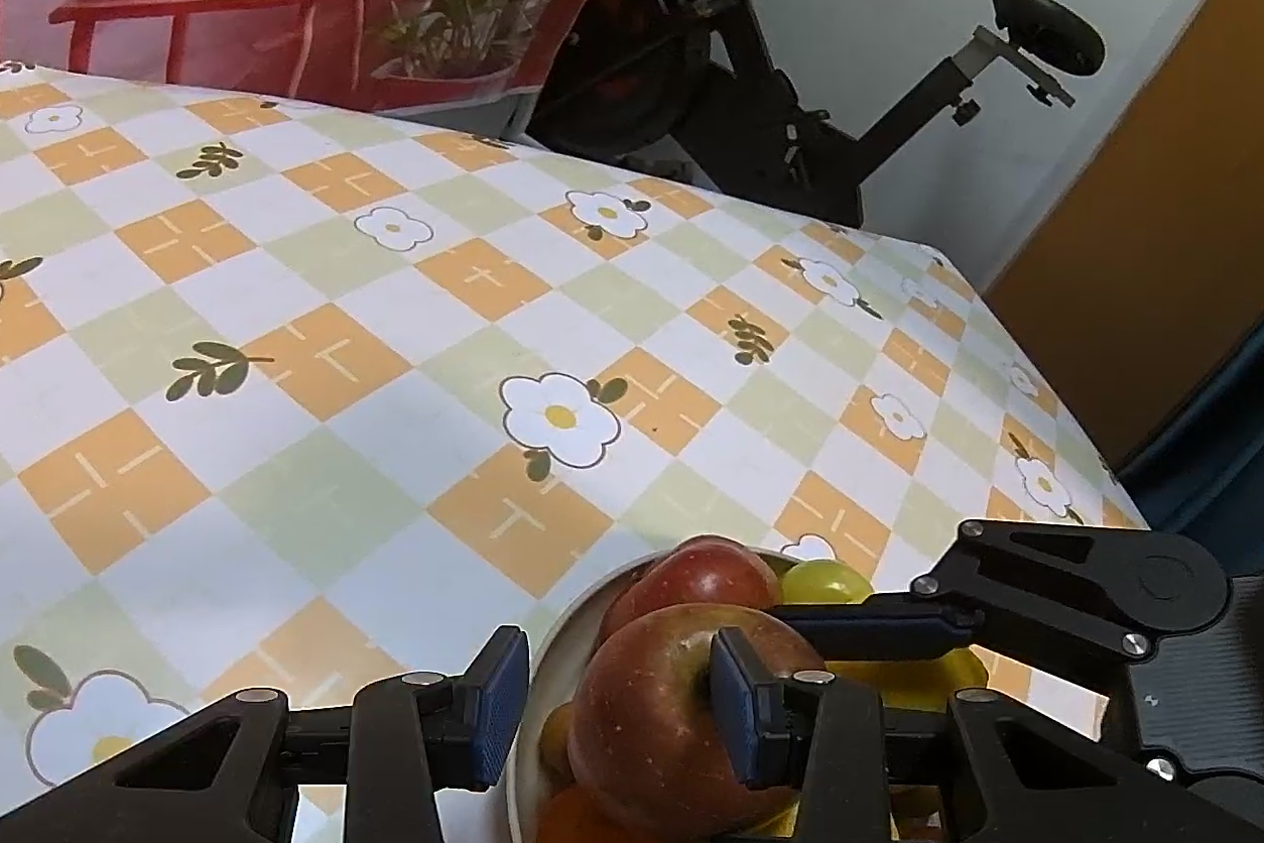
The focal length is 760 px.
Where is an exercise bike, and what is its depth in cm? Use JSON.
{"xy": [633, 75], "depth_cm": 131.6}
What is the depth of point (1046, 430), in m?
0.547
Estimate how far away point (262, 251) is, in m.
0.332
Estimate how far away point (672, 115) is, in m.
1.338
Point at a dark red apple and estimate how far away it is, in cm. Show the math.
Position in the image: (718, 571)
Endpoints: (617, 597), (767, 565)
Size in the image = √((767 - 617)² + (597 - 565)²) = 153 px
Actual size ≈ 4.8 cm
Distance = focal length × actual size / size in the image = 760 × 4.8 / 153 = 23.8 cm
